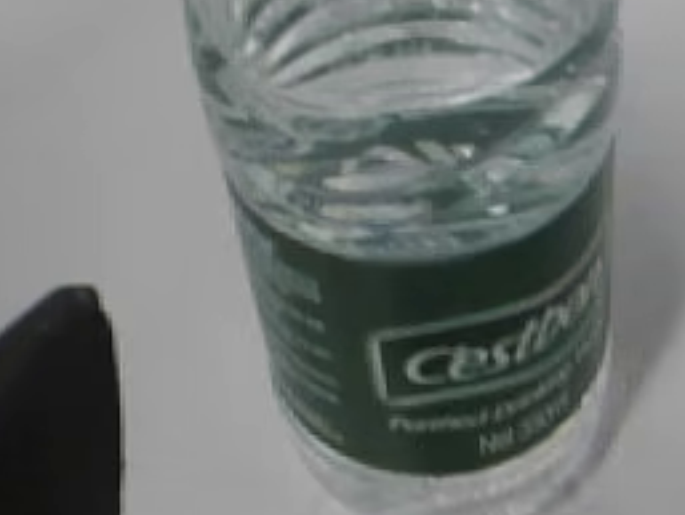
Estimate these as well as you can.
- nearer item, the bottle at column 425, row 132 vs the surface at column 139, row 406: bottle at column 425, row 132
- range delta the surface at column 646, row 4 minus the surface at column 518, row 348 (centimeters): 13
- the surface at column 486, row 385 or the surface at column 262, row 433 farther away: surface at column 262, row 433
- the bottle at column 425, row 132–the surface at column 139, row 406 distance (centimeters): 12
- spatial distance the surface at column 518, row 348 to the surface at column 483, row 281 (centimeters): 2
